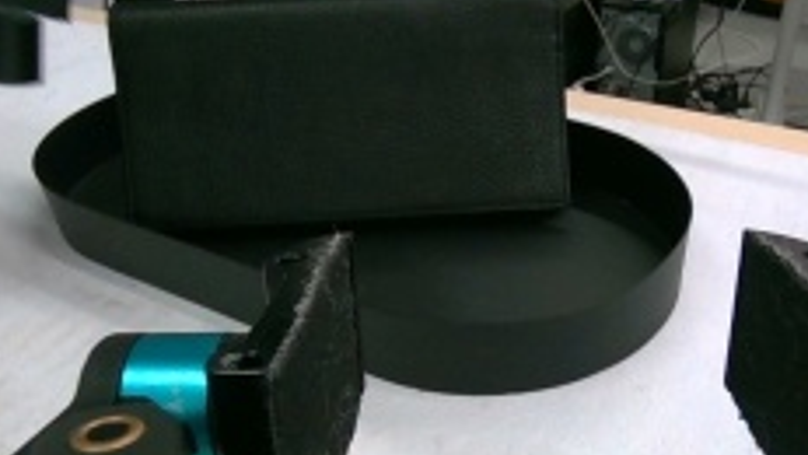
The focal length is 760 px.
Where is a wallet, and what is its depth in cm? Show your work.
Location: (330, 110)
Edges: (121, 119), (561, 94)
Size in the image = sqrt((561 - 121)^2 + (119 - 94)^2) = 441 px
True size ≈ 18.2 cm
Distance from the camera = focal length * true size / size in the image = 760 * 18.2 / 441 = 31.4 cm
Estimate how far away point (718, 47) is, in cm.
234.7
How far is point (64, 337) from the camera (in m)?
0.276
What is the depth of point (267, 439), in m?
0.078
